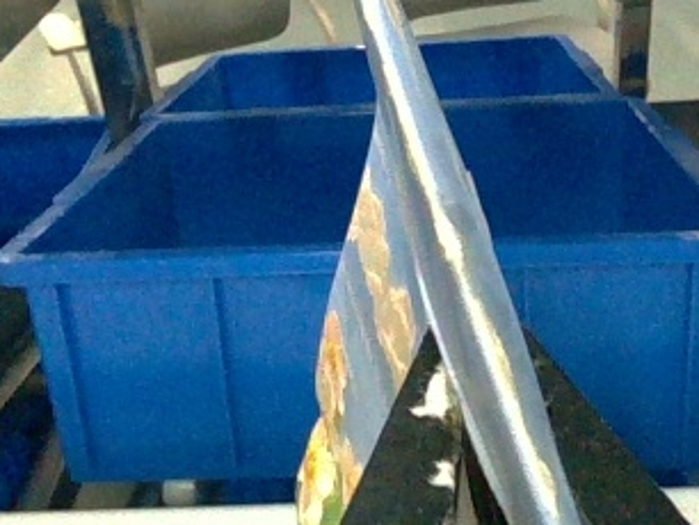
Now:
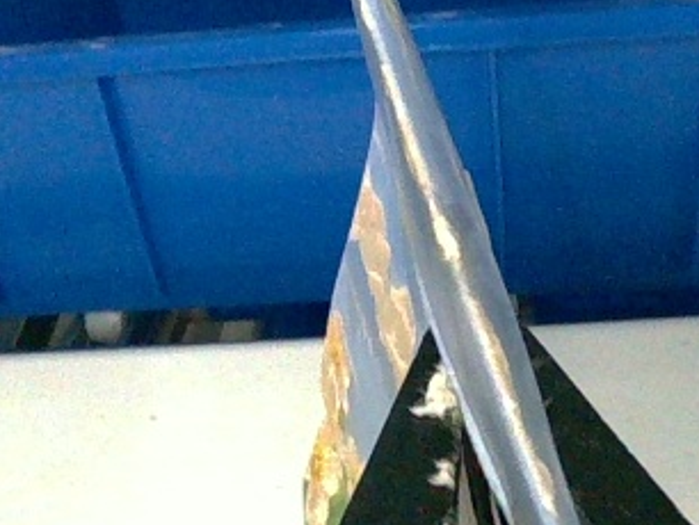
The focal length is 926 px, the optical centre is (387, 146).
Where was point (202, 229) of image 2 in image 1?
[278, 407]
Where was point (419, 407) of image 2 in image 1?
on the gripper
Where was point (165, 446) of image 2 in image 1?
out of view
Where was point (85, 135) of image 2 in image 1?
[193, 325]
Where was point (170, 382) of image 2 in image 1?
out of view
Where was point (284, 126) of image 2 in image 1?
hidden
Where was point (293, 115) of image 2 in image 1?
hidden
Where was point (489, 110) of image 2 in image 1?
hidden
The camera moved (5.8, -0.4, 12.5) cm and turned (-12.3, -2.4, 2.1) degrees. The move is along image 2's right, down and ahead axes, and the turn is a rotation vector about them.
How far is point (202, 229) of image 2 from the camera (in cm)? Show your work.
Same point in image 1: (278, 407)
Lens distortion: small
Without the rotation = (278, 407) rotated by (12.3, 2.4, -2.1) degrees = (326, 204)
Parallax in x = 326 - 202 = 124 px
Pixels from centre = 326 - 387 = -61 px
Depth = (focal length · move right - pixels from centre · move ahead) / parallax = (926 · 5.8 - (-61) · 12.5) / 124 = (5370.8 - (-762.5)) / 124 = 6133.3 / 124 = 49.5 cm
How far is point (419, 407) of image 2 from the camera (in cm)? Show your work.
Same point in image 1: it moves with the camera, so can't triangulate
Depth ≈ 7.9 cm
